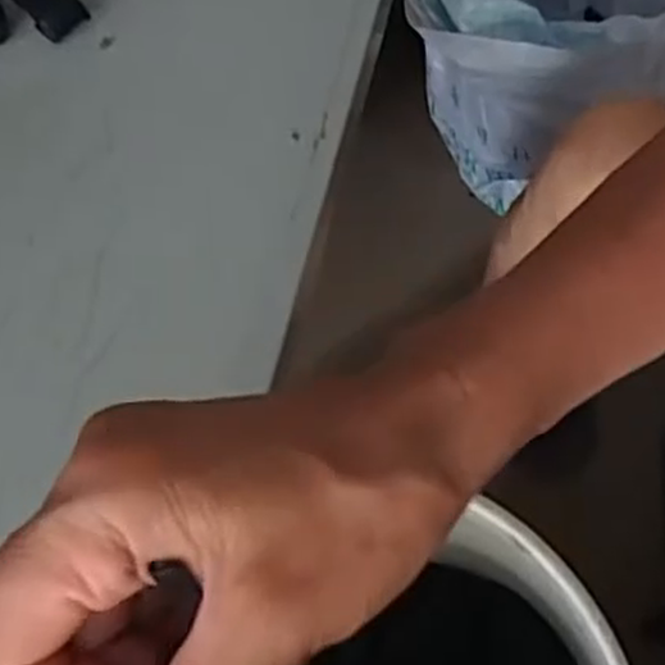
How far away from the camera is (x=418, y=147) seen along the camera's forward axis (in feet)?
3.13

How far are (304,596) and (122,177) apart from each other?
22.4 cm

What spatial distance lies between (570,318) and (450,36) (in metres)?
0.46

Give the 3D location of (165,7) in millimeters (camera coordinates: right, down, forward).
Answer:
(-76, -150, 407)

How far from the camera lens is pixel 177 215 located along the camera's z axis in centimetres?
36.6

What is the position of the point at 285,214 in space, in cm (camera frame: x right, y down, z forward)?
(-1.8, -4.7, 35.1)

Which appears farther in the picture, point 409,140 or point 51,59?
point 409,140

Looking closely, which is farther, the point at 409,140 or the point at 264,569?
the point at 409,140

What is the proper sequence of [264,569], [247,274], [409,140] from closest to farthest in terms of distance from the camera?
[264,569] < [247,274] < [409,140]

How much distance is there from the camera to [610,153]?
0.34 meters

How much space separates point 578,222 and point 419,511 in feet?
0.36

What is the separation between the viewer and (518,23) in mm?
623

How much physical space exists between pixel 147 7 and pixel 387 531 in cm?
29.5

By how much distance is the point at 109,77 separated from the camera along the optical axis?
392 mm

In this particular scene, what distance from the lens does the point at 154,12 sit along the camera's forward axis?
0.41 metres

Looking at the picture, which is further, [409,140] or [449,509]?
[409,140]

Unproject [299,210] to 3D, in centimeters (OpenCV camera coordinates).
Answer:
(-1.2, -4.8, 34.8)

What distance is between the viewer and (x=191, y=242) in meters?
0.36

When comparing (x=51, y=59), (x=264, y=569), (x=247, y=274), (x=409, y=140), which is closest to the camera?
(x=264, y=569)

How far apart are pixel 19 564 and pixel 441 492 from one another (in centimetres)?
8.6

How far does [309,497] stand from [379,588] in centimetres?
2.6

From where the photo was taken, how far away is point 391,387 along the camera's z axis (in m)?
0.22

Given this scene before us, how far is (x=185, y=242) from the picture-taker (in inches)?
14.15
